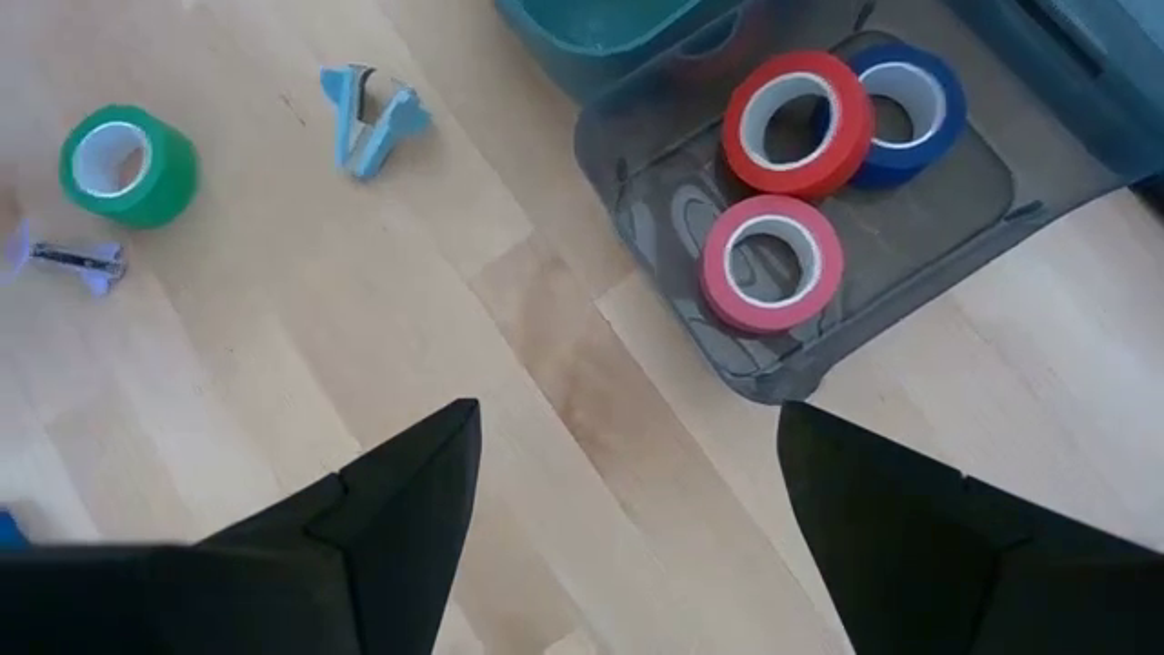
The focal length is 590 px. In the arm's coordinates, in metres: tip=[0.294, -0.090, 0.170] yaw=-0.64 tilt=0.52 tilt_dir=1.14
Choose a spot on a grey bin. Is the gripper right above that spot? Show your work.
Grey bin: pixel (946, 237)
Going straight down, the gripper lands at: (646, 419)
Offset right in the image ≈ 0.147 m
Offset up in the image ≈ 0.088 m
Image right, in the arm's axes = (cos(yaw), sin(yaw)) = (cos(-0.64), sin(-0.64)) = (0.802, -0.597)
Image up, in the arm's axes = (-sin(yaw), cos(yaw)) = (0.597, 0.802)
Move = offset right × image right + offset up × image up = 0.147 × (0.802, -0.597) + 0.088 × (0.597, 0.802) = (0.170, -0.017) m
Target = tip + move = (0.294, -0.090) + (0.170, -0.017) = (0.464, -0.107) m
Distance to move = √(0.170² + (-0.017)²) = 0.171 m
Lined up (within 0.02 m)? 0.171 ≥ 0.02, so no
